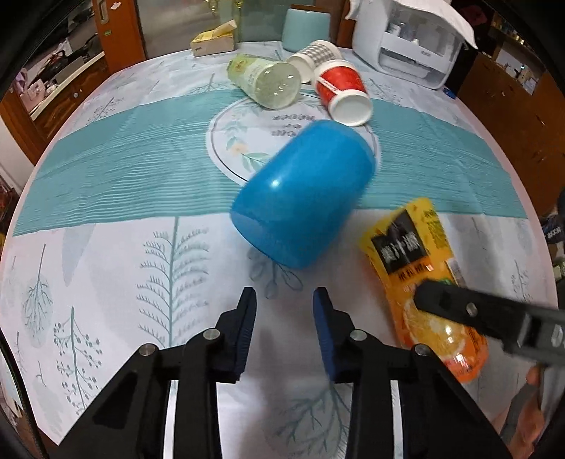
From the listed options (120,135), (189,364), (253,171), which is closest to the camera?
(189,364)

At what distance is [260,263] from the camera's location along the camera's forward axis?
15.7cm

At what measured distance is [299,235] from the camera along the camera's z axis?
119 millimetres

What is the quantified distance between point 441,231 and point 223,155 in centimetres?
19.9

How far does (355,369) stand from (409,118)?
0.371 m

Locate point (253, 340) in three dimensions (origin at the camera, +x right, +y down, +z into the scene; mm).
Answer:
(-19, 68, 134)

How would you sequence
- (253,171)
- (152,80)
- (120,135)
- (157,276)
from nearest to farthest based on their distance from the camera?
(157,276), (253,171), (120,135), (152,80)

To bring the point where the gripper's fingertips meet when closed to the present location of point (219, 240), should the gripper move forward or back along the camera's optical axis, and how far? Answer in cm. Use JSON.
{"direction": "forward", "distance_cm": 3.2}

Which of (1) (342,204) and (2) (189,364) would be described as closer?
(2) (189,364)

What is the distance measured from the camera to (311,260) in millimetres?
135

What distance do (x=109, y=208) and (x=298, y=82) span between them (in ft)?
0.859

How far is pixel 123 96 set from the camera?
0.901 ft

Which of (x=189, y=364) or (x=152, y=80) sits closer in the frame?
(x=189, y=364)

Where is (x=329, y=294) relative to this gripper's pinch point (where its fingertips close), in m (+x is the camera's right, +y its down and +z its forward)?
(0.035, 0.005, 0.020)

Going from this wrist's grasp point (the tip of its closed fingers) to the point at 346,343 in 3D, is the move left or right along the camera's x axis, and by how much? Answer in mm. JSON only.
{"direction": "right", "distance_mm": 26}

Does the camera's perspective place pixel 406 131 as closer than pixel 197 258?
No

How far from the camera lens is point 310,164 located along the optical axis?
0.415ft

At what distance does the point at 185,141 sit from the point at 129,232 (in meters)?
0.118

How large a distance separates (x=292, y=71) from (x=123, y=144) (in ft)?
0.764

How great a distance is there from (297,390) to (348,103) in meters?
0.277

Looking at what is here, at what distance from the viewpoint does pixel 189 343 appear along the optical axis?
0.234 feet

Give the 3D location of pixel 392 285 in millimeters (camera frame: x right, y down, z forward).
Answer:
(69, 28, 120)

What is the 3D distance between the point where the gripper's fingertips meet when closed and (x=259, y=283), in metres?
0.025

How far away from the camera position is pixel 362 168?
0.468ft

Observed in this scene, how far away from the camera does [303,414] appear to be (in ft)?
0.369

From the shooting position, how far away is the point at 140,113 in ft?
0.786

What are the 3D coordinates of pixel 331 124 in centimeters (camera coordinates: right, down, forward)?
(3.7, -8.6, 14.3)
